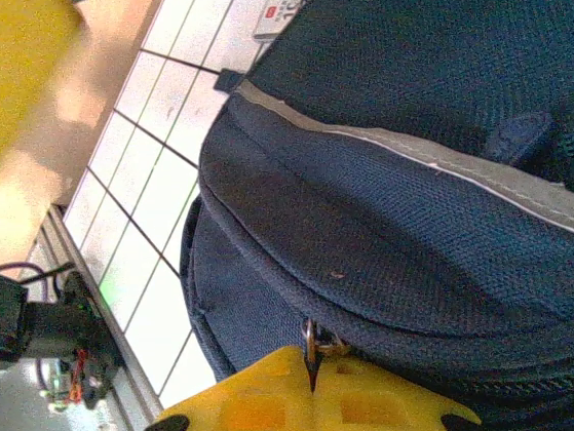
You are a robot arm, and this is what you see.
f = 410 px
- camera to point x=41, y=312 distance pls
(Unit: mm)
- 452 millimetres
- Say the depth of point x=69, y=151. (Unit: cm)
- 70.5 centimetres
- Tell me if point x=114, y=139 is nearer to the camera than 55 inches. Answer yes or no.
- yes
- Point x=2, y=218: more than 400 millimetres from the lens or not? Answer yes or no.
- yes
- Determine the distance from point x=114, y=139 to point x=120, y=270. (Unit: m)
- 0.219 metres
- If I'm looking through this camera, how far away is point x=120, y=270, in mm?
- 487 millimetres
